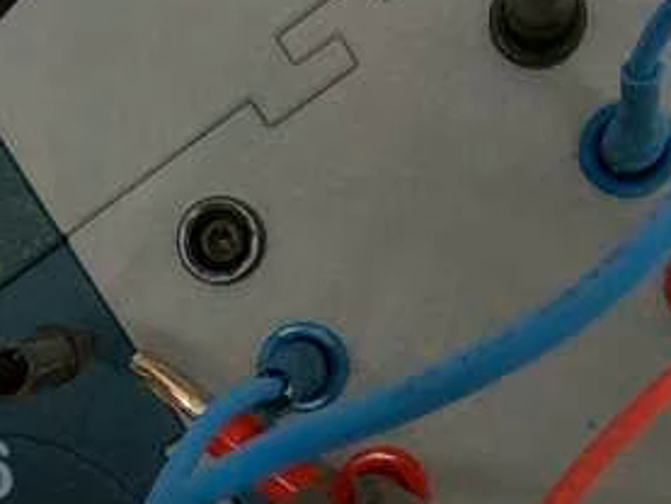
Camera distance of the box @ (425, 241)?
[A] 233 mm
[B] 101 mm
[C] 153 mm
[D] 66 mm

C

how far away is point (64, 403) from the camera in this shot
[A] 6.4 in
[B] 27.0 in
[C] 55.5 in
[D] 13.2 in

A

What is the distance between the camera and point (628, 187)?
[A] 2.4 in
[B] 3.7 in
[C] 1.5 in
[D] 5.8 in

D

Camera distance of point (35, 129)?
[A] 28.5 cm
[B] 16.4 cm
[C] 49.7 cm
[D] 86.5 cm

B

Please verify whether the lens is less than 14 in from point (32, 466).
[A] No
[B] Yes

B

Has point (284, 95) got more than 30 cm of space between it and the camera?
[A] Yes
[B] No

B

